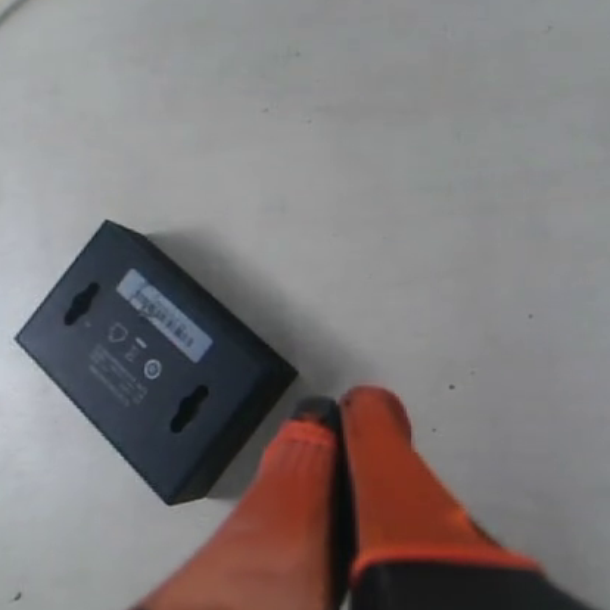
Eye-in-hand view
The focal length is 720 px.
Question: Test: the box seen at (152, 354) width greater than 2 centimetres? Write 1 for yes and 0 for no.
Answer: 1

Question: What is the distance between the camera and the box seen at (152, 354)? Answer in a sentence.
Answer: From where the picture was taken, the box seen at (152, 354) is about 23.6 centimetres away.

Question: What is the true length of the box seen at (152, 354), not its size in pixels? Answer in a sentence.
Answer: Tip to tip, the box seen at (152, 354) measures about 8.6 centimetres.

